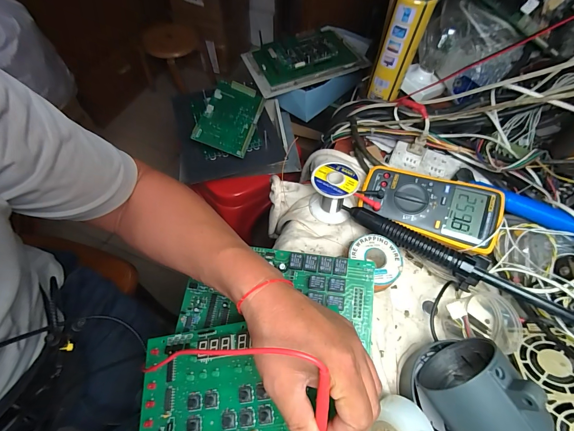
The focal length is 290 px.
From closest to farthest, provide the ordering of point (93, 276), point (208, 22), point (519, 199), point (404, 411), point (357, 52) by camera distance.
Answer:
point (404, 411), point (519, 199), point (93, 276), point (357, 52), point (208, 22)

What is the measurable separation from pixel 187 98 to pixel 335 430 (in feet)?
2.490

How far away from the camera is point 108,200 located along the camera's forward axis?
28.5 centimetres

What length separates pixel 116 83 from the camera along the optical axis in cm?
131.0

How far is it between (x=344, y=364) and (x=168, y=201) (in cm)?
23.0

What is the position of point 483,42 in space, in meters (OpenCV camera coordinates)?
(0.360, -0.316, 0.534)

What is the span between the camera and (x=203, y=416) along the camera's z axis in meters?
0.286

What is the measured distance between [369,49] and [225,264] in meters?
0.792

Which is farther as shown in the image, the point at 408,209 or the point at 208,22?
the point at 208,22

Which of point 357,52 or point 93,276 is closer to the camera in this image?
point 93,276

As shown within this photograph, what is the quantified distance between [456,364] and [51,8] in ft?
5.190

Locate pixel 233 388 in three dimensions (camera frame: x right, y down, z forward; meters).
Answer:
(-0.054, 0.173, 0.291)

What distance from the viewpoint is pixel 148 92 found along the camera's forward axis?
1546mm

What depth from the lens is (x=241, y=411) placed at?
0.278 meters

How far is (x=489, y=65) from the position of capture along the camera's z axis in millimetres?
530

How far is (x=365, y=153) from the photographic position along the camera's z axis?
486 mm

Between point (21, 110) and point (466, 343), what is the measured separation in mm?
446

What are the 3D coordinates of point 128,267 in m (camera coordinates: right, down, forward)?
(-0.348, 0.114, 0.643)

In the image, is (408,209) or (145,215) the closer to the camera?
(145,215)

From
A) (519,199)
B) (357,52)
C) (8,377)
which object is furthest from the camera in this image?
(357,52)

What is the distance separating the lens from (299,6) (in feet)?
5.090

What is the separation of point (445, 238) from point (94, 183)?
40.9cm

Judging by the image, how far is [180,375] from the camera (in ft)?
1.008
